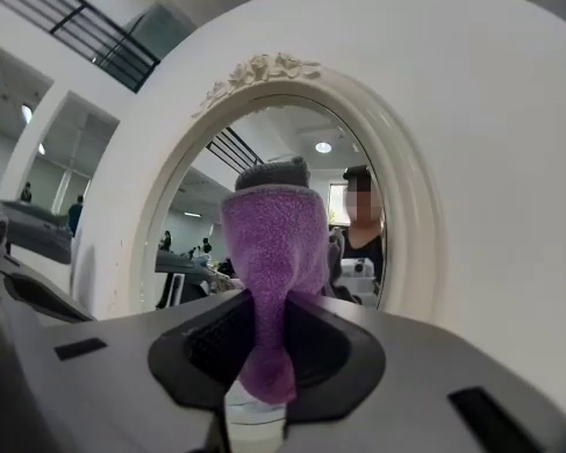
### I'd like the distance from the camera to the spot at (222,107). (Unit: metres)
It's roughly 0.313 m from the lens.

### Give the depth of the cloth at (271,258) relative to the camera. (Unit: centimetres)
9.8 cm from the camera.

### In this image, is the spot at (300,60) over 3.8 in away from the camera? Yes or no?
yes

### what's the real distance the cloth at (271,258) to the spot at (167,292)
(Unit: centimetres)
Around 100.6 cm.

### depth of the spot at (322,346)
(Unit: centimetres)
The depth is 7.3 cm.

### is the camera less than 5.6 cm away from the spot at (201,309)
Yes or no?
no

